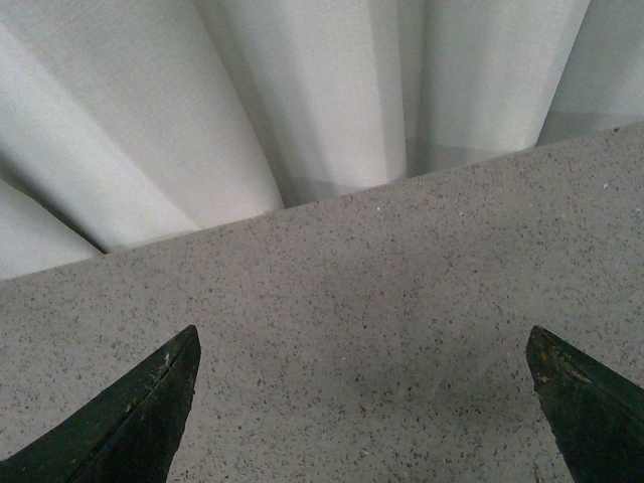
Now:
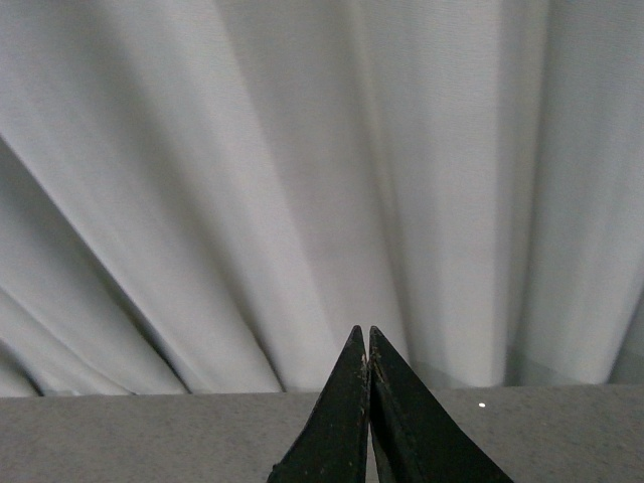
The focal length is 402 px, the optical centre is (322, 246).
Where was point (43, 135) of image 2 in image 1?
out of view
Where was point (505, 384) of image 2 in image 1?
[408, 175]
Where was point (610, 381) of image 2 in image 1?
[539, 143]
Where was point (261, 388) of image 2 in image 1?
[63, 257]
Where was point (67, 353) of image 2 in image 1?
out of view
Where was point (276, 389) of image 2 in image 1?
[89, 254]
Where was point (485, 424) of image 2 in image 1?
[384, 231]
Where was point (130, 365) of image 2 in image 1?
out of view
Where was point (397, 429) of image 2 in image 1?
on the gripper
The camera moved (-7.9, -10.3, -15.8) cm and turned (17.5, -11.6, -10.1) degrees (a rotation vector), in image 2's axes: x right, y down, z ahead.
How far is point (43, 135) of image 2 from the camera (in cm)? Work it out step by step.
Match in image 1: out of view, so can't triangulate
Estimated depth ≈ 28.2 cm
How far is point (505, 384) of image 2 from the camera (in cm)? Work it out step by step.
Match in image 1: (408, 175)
Lens distortion: small
With the camera's turn undone = (408, 175) rotated by (-17.5, 11.6, 10.1) degrees = (499, 323)
Parallax in y = 323 - 384 = -61 px
Pixels from centre = 323 - 246 = 77 px
Depth = (focal length × move down - pixels from centre × move ahead) / parallax = (402 × (-10.3) - 77 × (-15.8)) / (-61) = (-4140.6 - (-1216.6)) / (-61) = -2924 / (-61) = 47.9 cm
